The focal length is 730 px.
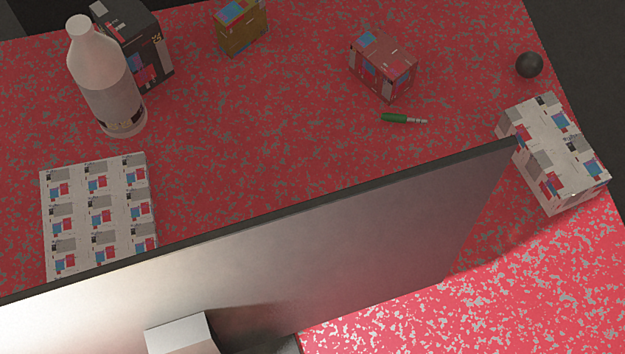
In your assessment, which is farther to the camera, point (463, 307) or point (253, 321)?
point (463, 307)

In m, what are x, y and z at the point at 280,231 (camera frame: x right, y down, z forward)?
(-0.024, 0.041, 0.539)

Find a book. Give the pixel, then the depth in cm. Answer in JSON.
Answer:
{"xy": [96, 214], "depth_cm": 96.6}

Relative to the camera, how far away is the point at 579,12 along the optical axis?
7.178ft

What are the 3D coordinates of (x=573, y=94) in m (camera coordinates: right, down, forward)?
(0.743, -0.236, 2.070)

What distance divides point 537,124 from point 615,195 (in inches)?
43.16

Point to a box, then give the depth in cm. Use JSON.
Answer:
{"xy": [135, 40], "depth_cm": 96.1}

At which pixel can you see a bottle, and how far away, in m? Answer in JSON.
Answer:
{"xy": [105, 79], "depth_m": 0.901}

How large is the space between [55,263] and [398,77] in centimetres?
51.6

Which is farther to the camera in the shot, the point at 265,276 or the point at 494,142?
the point at 265,276

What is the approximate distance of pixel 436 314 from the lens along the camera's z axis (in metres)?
0.928

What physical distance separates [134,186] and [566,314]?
589 millimetres

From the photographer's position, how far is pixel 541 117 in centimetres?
97.7

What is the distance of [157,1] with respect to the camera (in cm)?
143.7

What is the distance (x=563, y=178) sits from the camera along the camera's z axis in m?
0.940

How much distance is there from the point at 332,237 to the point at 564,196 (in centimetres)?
45.8

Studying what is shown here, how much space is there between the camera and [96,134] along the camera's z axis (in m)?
1.038

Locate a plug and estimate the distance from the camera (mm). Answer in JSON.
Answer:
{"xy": [400, 118], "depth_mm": 1033}

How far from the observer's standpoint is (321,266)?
2.136ft

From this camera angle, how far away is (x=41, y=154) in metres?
1.025

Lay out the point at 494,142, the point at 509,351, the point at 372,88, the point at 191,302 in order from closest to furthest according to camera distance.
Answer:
the point at 494,142 < the point at 191,302 < the point at 509,351 < the point at 372,88
